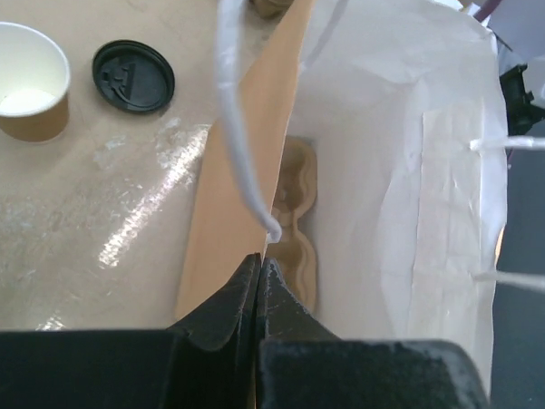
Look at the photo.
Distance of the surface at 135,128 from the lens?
It's about 41.9cm away.

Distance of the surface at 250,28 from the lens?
It's about 51.4cm away.

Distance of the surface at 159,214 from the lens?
It's about 40.5cm away.

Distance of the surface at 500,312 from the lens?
It's about 55.3cm away.

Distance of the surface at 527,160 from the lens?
It's about 67.9cm away.

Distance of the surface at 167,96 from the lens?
It's about 43.4cm away.

